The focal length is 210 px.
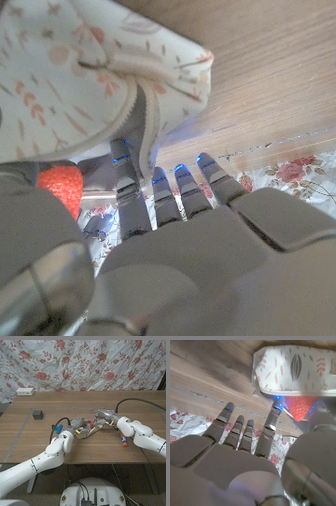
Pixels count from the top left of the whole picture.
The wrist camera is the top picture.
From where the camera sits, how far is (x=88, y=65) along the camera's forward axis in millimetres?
74

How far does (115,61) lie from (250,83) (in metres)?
0.103

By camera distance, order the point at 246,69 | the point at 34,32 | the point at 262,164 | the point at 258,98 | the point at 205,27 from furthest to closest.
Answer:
the point at 262,164 > the point at 258,98 > the point at 246,69 > the point at 205,27 > the point at 34,32

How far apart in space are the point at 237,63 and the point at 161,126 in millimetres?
60

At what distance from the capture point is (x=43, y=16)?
65mm

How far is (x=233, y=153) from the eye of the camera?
33.2cm

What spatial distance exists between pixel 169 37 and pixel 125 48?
0.018 meters

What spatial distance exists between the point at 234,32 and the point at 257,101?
3.28 inches

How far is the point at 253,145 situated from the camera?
0.310 meters

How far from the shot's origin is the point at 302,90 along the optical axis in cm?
16.9

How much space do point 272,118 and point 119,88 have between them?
187mm

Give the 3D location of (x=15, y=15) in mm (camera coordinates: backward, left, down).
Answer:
(-65, 48, -44)

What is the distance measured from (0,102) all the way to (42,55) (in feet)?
0.081

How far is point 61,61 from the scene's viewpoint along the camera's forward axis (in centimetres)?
7.1

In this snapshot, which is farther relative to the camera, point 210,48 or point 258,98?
point 258,98

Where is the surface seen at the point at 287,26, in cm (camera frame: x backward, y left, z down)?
(-10.3, -5.7, -6.2)

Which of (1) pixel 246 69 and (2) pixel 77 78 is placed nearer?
(2) pixel 77 78

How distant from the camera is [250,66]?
0.127 m

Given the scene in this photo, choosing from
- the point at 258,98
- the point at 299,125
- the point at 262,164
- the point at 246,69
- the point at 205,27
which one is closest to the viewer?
the point at 205,27

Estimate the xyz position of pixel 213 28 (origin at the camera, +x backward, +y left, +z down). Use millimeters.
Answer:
(-93, -20, -56)

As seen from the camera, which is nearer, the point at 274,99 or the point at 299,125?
the point at 274,99

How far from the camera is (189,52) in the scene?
0.087 metres

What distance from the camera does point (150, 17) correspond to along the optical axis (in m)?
0.078
